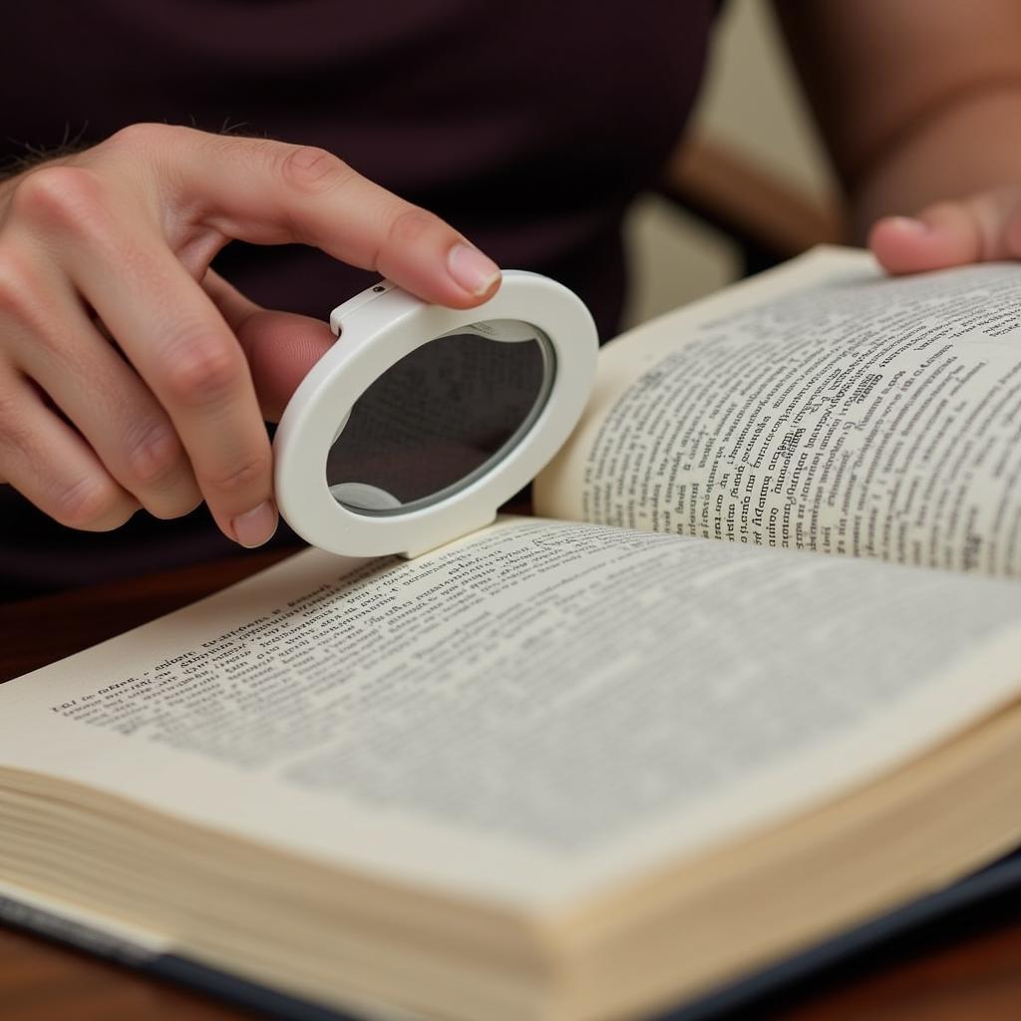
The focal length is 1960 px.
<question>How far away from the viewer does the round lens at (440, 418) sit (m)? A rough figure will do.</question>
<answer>0.43 m</answer>
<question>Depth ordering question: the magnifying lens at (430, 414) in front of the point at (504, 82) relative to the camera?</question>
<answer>Yes</answer>
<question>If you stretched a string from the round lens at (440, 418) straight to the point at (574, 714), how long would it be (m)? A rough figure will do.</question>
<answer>0.11 m</answer>
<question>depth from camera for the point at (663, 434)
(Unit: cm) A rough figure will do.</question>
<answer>45 cm</answer>
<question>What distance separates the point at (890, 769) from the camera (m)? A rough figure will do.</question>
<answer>0.32 m</answer>
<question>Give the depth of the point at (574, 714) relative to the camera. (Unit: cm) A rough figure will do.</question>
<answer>34 cm</answer>
